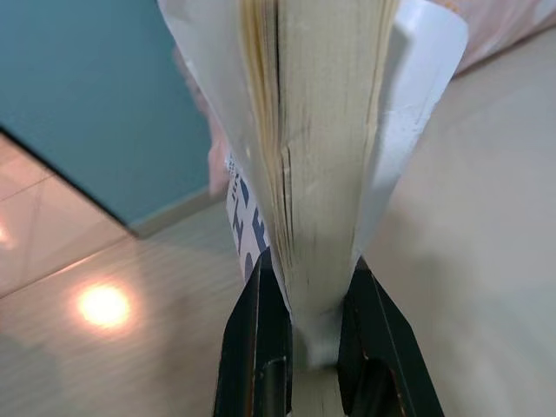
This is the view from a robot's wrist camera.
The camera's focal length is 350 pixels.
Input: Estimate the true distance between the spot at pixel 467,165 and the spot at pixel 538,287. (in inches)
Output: Approx. 5.3 inches
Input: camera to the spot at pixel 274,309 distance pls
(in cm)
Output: Approx. 7.0 centimetres
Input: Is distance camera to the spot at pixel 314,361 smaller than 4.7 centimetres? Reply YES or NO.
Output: NO
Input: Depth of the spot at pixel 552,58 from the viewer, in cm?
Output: Approx. 40.2 centimetres
